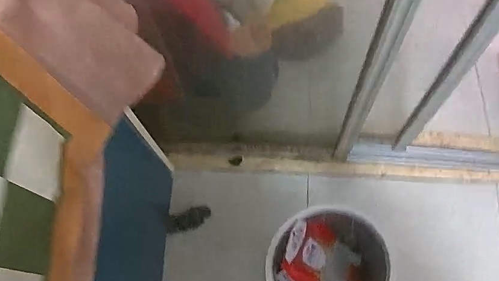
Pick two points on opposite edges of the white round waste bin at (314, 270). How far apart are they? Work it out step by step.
True size ≈ 25.1 cm
Opposite edges: (265, 270), (390, 270)
Size in pixels = 390 − 265 = 125 px
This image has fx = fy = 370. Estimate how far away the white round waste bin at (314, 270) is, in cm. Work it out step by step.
Depth = focal length × true size ÷ size in pixels = 370 × 25.1 ÷ 125 = 74.3 cm
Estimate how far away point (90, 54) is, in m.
0.364
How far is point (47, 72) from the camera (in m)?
0.309
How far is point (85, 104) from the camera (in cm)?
37.4
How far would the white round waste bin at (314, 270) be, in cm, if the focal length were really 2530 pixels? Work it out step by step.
Depth = focal length × true size ÷ size in pixels = 2530 × 25.1 ÷ 125 = 508.0 cm
